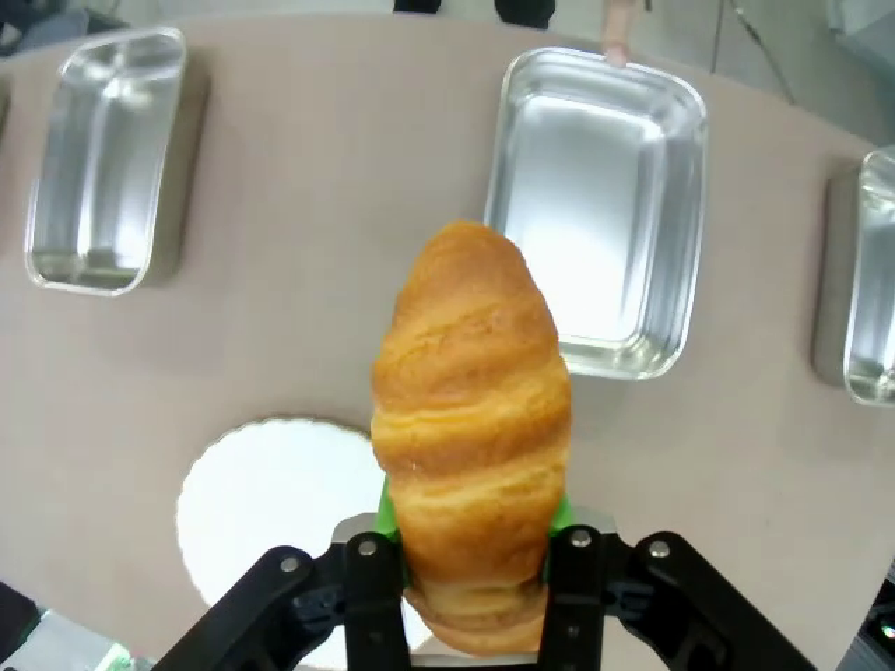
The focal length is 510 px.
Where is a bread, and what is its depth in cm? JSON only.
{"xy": [470, 376], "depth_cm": 10.6}
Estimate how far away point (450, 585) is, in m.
0.11
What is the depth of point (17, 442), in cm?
36.1
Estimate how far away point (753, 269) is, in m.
0.32
